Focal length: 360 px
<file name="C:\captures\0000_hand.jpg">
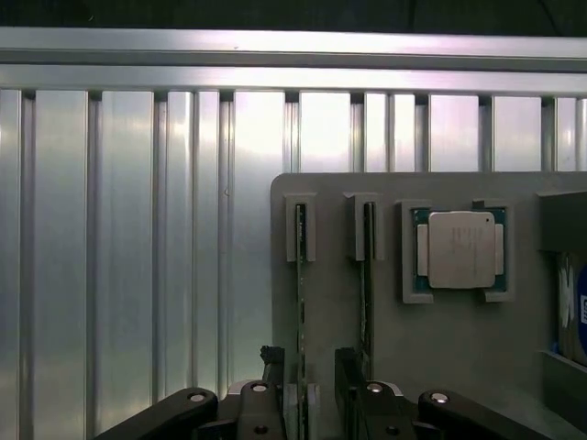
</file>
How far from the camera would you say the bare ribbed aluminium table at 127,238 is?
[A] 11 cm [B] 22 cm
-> B
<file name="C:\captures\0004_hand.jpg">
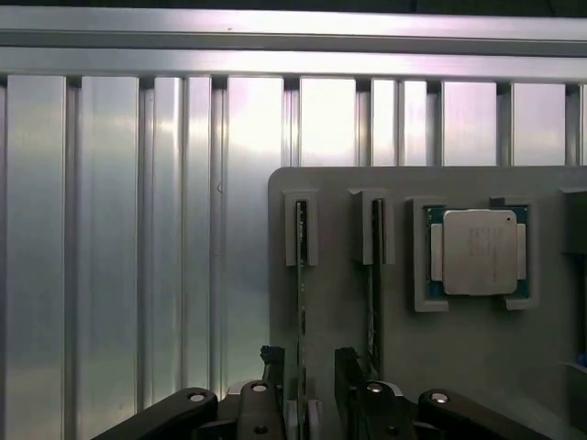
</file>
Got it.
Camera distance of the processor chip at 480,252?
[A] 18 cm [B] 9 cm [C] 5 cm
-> A
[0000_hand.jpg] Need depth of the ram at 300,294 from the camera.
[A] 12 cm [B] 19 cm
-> B
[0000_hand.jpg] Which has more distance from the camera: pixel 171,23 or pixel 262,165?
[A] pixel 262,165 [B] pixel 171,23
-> B
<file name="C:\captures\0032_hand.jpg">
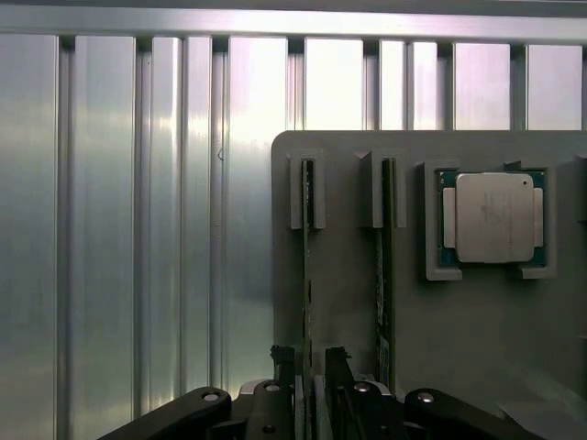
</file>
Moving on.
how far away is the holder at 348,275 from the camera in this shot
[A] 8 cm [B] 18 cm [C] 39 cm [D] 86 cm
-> B
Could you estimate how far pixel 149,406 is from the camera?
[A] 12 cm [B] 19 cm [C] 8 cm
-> B
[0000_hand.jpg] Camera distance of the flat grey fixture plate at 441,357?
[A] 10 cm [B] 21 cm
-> B
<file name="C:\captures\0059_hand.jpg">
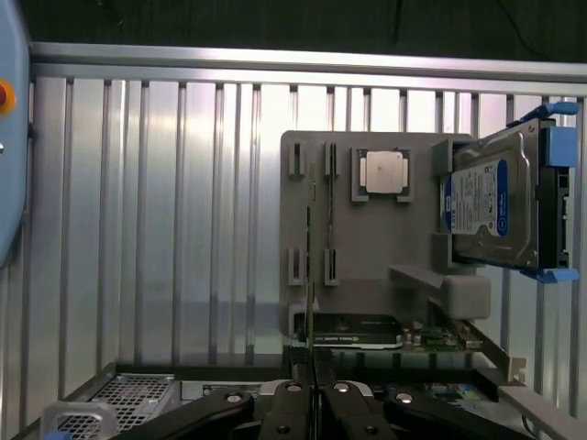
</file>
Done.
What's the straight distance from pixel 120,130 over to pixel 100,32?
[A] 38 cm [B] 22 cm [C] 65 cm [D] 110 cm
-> D
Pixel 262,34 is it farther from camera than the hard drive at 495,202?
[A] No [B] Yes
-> B
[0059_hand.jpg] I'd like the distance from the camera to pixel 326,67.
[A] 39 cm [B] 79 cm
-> A
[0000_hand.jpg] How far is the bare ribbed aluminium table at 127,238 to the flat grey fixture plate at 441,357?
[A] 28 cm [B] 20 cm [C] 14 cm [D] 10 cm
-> B
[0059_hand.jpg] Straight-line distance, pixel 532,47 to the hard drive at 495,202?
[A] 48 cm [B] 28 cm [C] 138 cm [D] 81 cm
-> C
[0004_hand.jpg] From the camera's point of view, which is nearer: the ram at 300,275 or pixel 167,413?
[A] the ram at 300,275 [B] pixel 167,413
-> B
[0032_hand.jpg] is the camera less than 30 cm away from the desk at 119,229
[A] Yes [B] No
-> A
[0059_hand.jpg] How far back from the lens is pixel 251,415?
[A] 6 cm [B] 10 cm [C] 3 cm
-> B
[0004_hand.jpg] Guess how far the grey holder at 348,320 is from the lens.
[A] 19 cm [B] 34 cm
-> A
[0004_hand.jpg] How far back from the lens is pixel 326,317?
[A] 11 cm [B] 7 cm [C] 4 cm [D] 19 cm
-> D
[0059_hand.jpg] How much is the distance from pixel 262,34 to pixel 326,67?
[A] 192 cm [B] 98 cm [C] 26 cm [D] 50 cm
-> B
